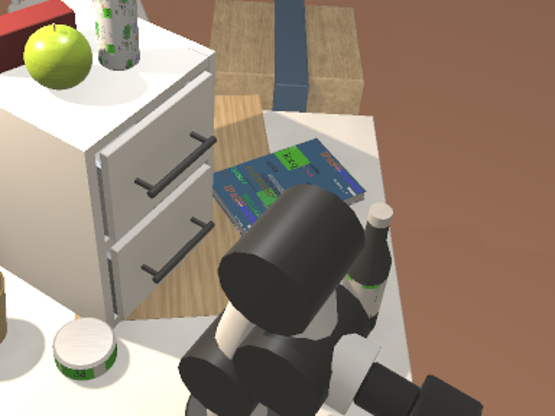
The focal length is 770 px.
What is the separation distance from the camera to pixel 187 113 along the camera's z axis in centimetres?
99.6

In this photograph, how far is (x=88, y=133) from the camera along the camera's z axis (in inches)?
34.60

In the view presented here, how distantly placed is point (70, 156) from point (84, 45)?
5.34 inches

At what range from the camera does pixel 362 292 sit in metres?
1.065

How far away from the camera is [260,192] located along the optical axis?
1299 millimetres

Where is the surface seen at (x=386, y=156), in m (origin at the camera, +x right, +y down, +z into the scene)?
(0.403, -0.190, 2.839)

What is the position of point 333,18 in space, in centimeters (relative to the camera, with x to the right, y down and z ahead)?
(20.8, -70.9, 284.2)

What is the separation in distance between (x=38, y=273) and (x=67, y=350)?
0.137m

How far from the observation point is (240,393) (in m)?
0.843

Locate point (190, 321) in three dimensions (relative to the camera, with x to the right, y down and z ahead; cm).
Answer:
(-12.8, 16.5, 113.0)

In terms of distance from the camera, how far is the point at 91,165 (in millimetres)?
881

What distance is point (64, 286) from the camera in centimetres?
109.2

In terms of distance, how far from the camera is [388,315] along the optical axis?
1164 mm

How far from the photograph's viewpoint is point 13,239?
109.2 cm

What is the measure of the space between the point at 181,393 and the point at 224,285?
14.54 inches
